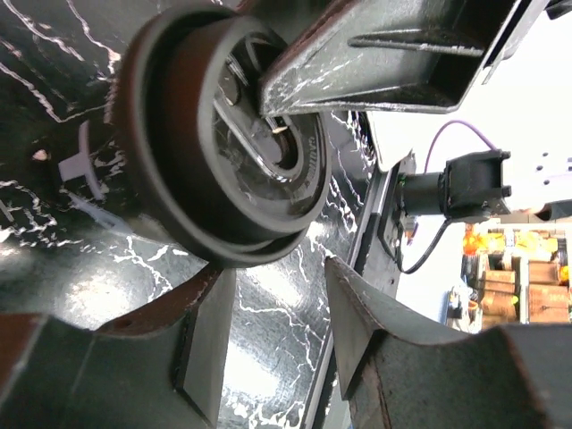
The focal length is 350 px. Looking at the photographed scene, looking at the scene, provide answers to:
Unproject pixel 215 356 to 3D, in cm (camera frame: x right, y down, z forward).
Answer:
(-2.2, 4.2, 10.5)

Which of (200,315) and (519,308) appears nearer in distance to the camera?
(200,315)

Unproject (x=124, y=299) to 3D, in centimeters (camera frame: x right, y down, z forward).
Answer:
(-8.6, 4.4, 18.4)

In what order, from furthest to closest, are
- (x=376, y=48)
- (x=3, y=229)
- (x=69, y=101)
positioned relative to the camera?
(x=69, y=101)
(x=3, y=229)
(x=376, y=48)

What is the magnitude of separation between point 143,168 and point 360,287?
0.07 meters

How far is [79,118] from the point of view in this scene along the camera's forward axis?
16.8 cm

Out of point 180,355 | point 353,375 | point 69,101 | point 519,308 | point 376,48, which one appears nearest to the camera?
point 180,355

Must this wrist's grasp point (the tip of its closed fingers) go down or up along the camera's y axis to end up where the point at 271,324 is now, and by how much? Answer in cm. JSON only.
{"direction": "down", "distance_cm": 6.8}

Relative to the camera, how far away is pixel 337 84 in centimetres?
12.3

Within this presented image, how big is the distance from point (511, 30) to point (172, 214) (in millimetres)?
131

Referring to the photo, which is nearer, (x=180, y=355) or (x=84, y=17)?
(x=180, y=355)

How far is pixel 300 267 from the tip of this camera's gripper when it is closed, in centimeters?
17.4

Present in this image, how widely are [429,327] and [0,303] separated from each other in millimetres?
162

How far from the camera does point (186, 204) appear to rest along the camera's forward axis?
9.7 centimetres

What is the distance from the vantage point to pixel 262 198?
0.11 m

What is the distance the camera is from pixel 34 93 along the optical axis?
0.15m

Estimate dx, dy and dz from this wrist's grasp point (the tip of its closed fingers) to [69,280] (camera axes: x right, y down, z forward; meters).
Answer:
(-0.100, 0.010, 0.013)

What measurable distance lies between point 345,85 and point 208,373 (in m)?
0.10

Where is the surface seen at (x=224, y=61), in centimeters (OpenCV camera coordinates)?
(-1.7, -4.1, 9.2)

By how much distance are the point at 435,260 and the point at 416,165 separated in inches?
9.28

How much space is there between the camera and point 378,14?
10.8 cm

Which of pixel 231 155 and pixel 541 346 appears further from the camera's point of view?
pixel 231 155

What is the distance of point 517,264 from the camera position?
3.58 metres

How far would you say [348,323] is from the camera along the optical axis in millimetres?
103

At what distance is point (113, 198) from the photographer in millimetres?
119

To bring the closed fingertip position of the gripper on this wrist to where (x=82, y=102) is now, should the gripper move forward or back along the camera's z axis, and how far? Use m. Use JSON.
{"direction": "forward", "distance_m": 0.019}

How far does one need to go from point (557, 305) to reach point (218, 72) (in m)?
4.12
